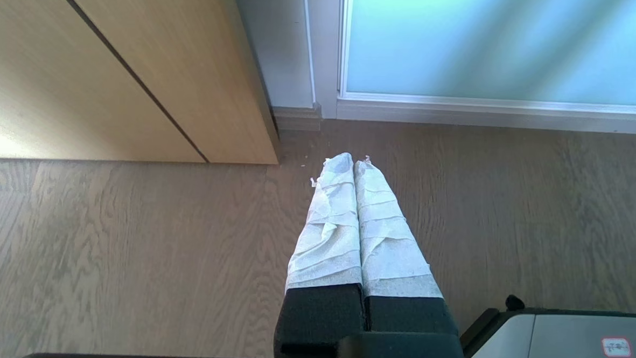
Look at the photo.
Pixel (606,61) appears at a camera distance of 59.6 cm.
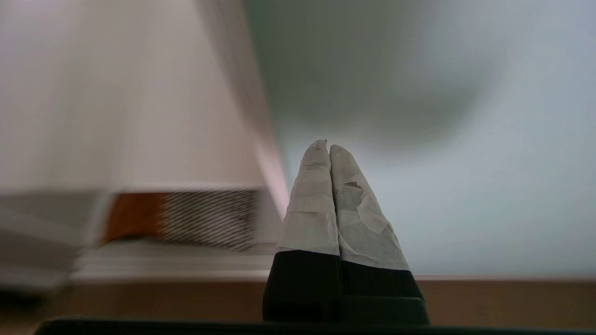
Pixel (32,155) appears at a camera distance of 49.3 cm.
